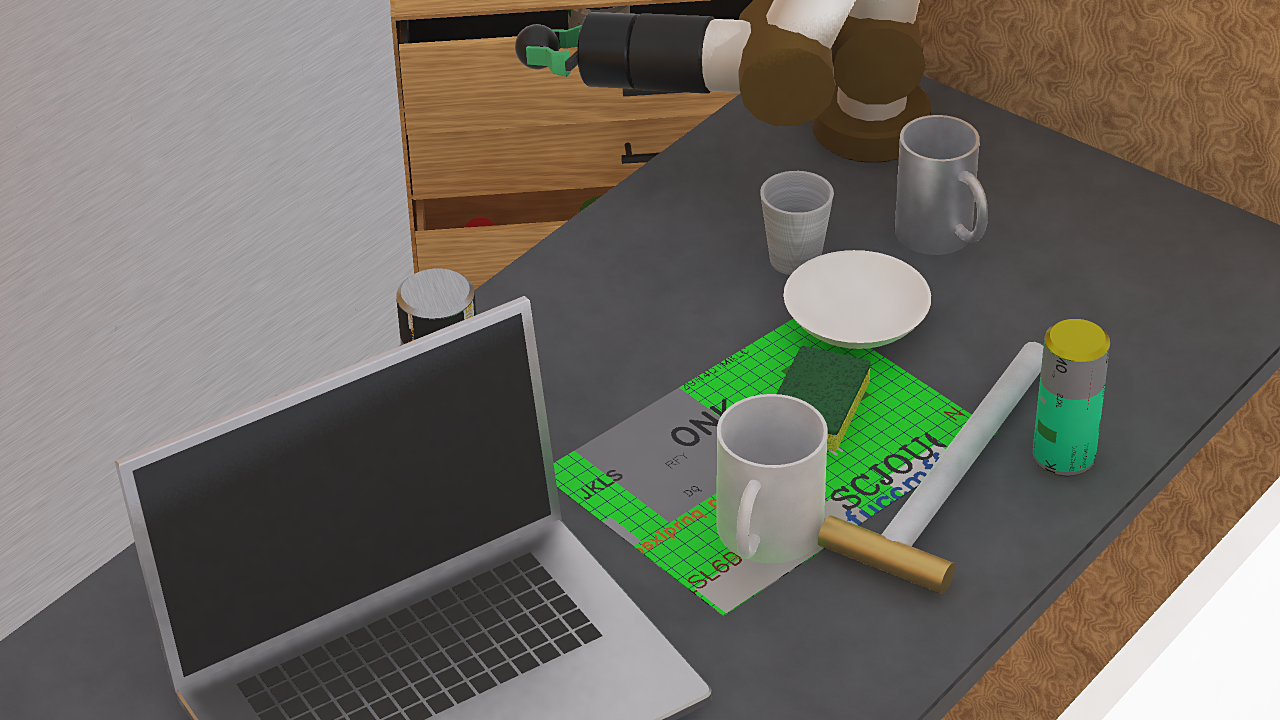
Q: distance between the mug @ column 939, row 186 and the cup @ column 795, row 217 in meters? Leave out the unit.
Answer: 0.14
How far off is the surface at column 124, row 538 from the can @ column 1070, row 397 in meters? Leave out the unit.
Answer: 1.71
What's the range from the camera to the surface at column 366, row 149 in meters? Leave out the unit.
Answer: 4.19
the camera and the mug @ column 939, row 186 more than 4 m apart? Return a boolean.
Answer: False
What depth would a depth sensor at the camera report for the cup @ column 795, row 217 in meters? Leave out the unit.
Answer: 2.40
